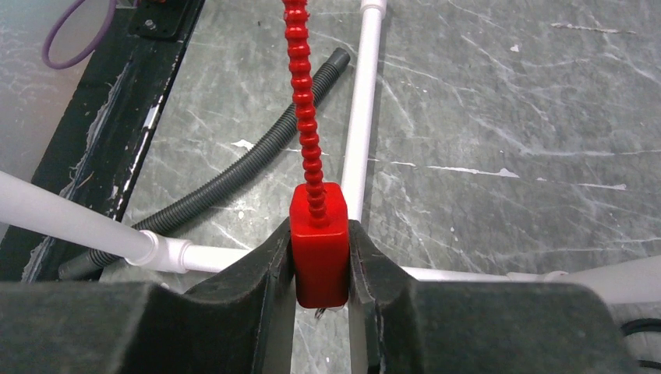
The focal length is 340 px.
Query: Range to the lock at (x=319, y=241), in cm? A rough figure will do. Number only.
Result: 10
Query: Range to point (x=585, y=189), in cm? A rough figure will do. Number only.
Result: 36
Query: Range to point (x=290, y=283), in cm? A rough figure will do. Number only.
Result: 11
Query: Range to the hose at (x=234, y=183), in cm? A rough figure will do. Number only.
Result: 37
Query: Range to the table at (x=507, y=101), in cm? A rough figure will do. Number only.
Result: 41
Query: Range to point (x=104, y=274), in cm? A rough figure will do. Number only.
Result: 35
